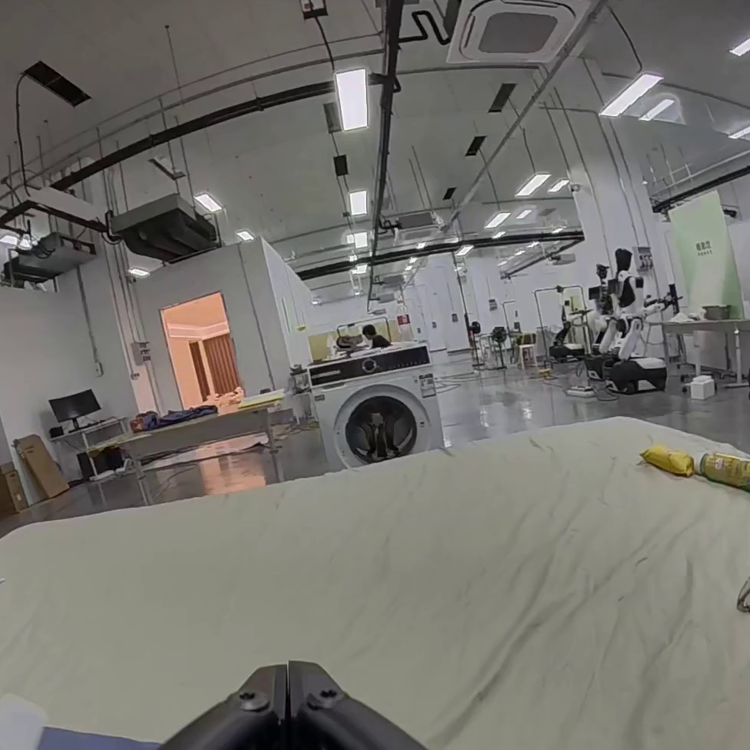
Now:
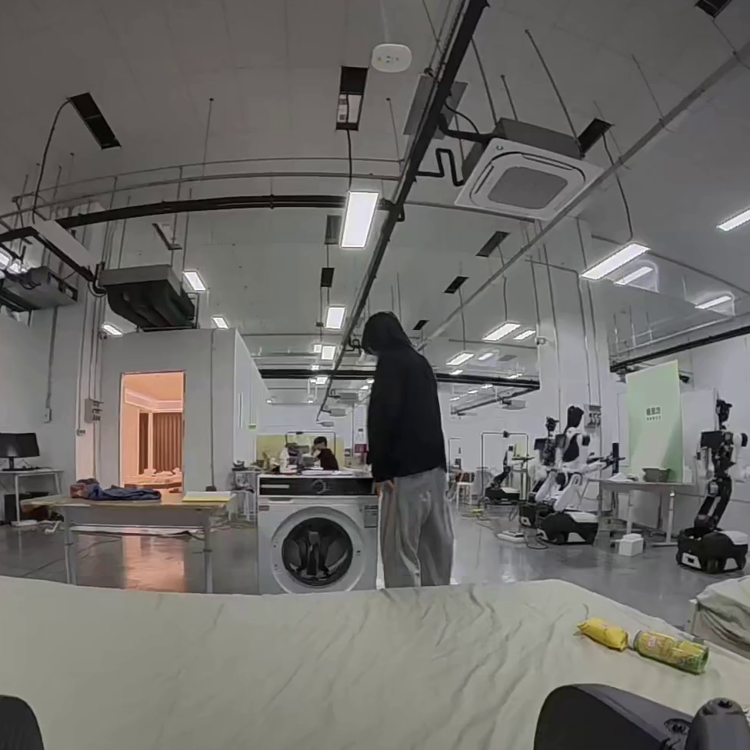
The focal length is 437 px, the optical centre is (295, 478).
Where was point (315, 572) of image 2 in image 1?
[385, 453]
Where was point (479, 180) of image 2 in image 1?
[465, 33]
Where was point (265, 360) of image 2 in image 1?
[300, 262]
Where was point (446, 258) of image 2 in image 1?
[458, 120]
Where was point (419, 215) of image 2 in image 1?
[416, 82]
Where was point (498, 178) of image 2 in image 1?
[484, 28]
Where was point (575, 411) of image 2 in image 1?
[623, 254]
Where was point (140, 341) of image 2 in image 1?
[169, 275]
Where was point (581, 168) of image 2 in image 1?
[568, 4]
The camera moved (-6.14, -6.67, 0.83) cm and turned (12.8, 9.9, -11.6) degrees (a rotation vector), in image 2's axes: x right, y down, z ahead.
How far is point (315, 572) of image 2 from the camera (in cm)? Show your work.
In image 1: (385, 453)
Lens distortion: small
Corrected for the turn = (385, 453) rotated by (-12.8, -9.9, 11.6) degrees = (303, 561)
Shift in x = 303 - 315 = -12 px
Pixels from centre = 303 - 295 = 8 px
Depth = (focal length × move right - pixels from centre × move ahead) / shift = (437 × (-6.14) - 8 × 0.83) / (-12) = (-2683.18 - 6.64) / (-12) = -2689.82 / (-12) = 224.2 cm
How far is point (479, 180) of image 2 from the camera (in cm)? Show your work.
In image 1: (465, 33)
Lens distortion: too large to triangulate
Depth ≈ 293.0 cm
